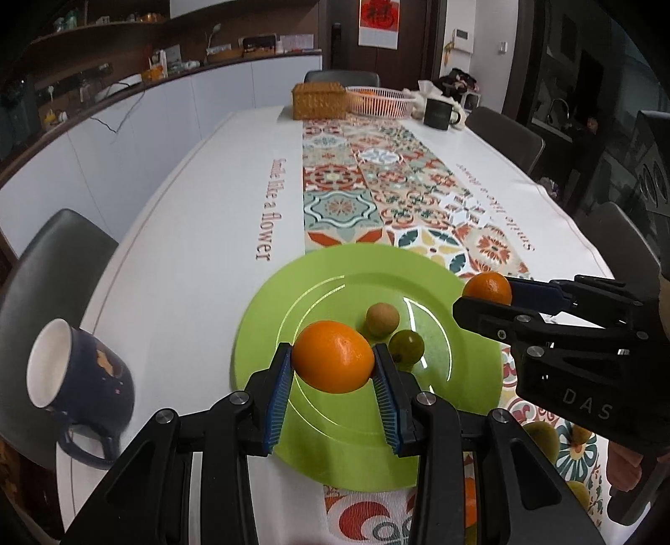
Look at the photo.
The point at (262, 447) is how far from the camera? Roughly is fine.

~6 centimeters.

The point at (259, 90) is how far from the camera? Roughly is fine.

~132 centimeters.

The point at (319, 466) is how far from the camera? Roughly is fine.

~14 centimeters.

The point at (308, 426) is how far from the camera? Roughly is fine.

~16 centimeters.

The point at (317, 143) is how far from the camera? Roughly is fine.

~51 centimeters.

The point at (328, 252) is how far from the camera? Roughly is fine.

~25 centimeters.

